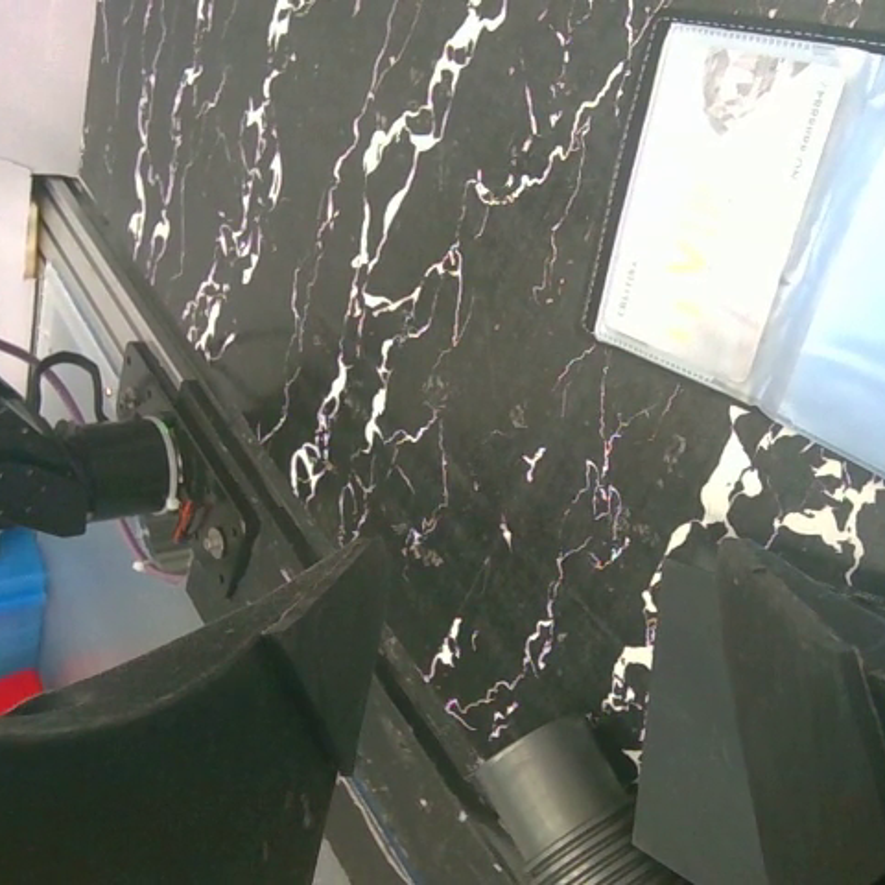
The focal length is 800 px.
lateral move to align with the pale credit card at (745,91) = right by 5 cm
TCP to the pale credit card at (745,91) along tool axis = 13 cm
